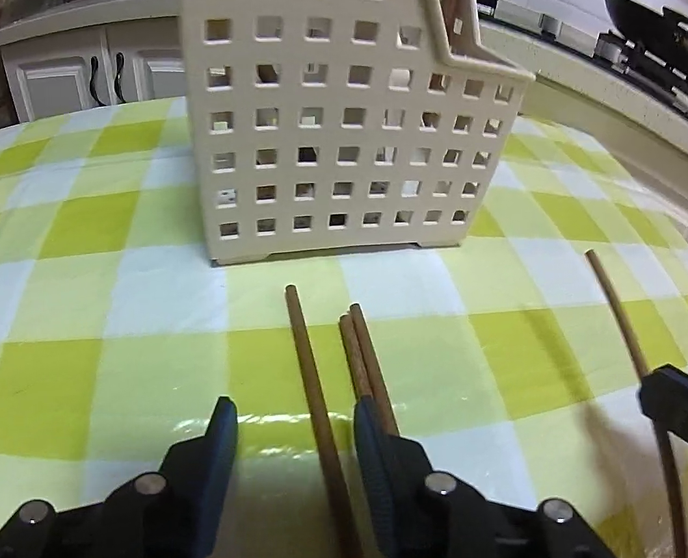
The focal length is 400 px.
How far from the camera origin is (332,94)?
0.140 metres

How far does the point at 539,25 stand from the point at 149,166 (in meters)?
0.567

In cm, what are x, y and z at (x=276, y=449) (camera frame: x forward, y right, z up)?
(13.3, -2.3, -6.1)

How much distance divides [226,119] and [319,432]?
0.402 feet

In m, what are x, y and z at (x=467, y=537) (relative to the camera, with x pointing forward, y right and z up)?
(0.061, 0.025, -0.047)

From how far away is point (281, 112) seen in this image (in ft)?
0.460

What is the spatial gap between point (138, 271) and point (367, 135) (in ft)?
0.418

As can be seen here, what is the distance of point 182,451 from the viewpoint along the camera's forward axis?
0.086 m

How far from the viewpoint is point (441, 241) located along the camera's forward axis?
21.8 cm

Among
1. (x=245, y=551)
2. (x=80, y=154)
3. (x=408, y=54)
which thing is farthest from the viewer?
(x=80, y=154)

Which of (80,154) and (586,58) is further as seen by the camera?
(586,58)

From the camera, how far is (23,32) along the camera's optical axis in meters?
0.503

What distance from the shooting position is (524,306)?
0.664 ft

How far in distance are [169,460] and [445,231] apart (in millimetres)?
177

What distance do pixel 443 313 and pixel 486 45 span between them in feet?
1.304

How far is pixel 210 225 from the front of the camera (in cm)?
17.0

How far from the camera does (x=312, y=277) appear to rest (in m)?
0.194

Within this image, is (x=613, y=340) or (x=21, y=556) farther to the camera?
(x=613, y=340)

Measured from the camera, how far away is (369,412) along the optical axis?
111 millimetres

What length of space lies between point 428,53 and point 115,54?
0.679m

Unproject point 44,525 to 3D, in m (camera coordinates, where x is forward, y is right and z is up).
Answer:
(0.051, -0.058, -0.048)

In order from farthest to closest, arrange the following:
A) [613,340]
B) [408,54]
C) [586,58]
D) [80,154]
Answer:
[586,58]
[80,154]
[613,340]
[408,54]
